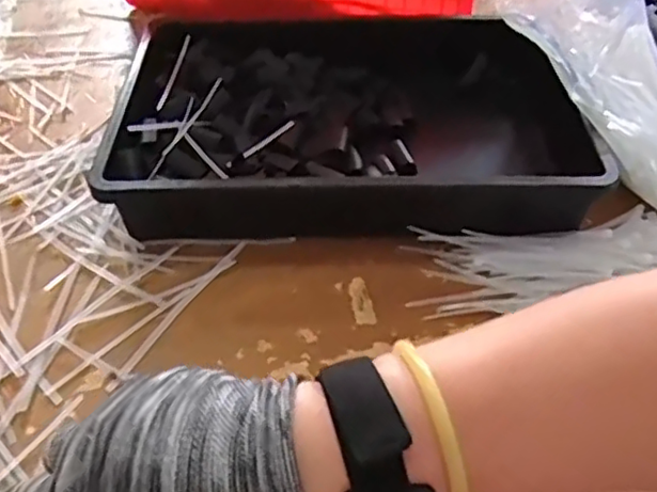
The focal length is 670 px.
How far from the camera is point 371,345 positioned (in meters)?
0.447

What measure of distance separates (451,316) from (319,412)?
0.718 ft

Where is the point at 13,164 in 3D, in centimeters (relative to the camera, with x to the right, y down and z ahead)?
(-26.3, -6.8, 57.1)

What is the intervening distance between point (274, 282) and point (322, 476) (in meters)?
0.247

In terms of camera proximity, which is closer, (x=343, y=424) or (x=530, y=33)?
(x=343, y=424)

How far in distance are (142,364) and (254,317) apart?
0.258ft

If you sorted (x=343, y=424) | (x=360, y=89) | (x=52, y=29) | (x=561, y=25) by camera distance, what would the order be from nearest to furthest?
(x=343, y=424) < (x=561, y=25) < (x=360, y=89) < (x=52, y=29)

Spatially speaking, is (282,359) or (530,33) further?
(530,33)

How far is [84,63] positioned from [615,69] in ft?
1.652

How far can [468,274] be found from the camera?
479 mm

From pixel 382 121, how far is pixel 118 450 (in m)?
0.404

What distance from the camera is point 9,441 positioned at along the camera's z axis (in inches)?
15.79

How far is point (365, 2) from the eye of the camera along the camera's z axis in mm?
692

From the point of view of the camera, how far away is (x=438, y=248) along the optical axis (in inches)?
19.51

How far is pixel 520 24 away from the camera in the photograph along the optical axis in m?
0.533

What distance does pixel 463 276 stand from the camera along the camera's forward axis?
0.479m

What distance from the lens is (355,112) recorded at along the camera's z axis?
59.1cm

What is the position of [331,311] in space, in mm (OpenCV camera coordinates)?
(2, 45, 466)

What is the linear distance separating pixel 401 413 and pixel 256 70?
421mm

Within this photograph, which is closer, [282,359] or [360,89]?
[282,359]

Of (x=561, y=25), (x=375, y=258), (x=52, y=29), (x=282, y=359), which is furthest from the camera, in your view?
(x=52, y=29)

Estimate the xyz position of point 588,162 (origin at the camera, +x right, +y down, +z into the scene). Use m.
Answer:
(0.188, -0.060, 0.482)

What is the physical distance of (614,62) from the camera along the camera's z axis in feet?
1.772
